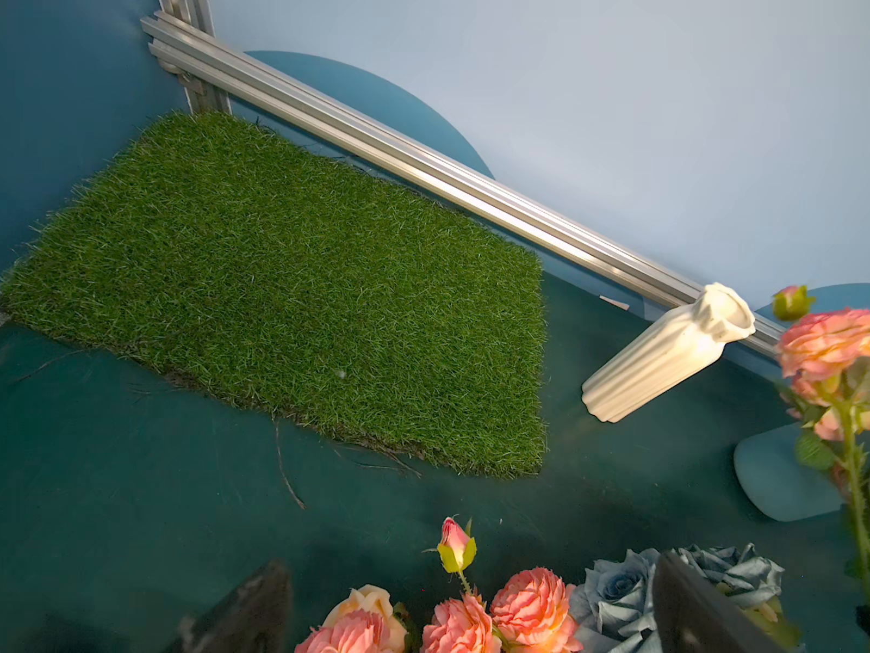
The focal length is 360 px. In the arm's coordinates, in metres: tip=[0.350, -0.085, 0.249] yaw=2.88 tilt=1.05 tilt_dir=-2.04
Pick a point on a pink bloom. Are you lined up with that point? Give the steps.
Pink bloom: pixel (533, 620)
Where the gripper would land if lowered straight down: (370, 581)
Gap right in the image ≈ 0.108 m
Gap up in the image ≈ -0.023 m
Image right, in the arm's axes = (cos(yaw), sin(yaw)) = (cos(2.88), sin(2.88)) = (-0.966, 0.259)
Image up, in the arm's axes = (-sin(yaw), cos(yaw)) = (-0.259, -0.966)
Move = gap right × image right + gap up × image up = 0.108 × (-0.966, 0.259) + (-0.023) × (-0.259, -0.966) = (-0.098, 0.050) m
New position = tip + move = (0.350, -0.085) + (-0.098, 0.050) = (0.252, -0.035) m
Length of the move = √((-0.098)² + 0.050²) = 0.110 m
Lined up (within 0.02 m)? 0.110 ≥ 0.02, so no
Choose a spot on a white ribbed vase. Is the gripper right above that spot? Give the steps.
White ribbed vase: pixel (681, 343)
Where the gripper would land if lowered straight down: (370, 581)
Gap right in the image ≈ 0.220 m
Gap up in the image ≈ 0.160 m
Image right, in the arm's axes = (cos(yaw), sin(yaw)) = (cos(2.88), sin(2.88)) = (-0.966, 0.259)
Image up, in the arm's axes = (-sin(yaw), cos(yaw)) = (-0.259, -0.966)
Move = gap right × image right + gap up × image up = 0.220 × (-0.966, 0.259) + 0.160 × (-0.259, -0.966) = (-0.254, -0.098) m
New position = tip + move = (0.350, -0.085) + (-0.254, -0.098) = (0.096, -0.183) m
Length of the move = √((-0.254)² + (-0.098)²) = 0.272 m
Lined up (within 0.02 m)? 0.272 ≥ 0.02, so no
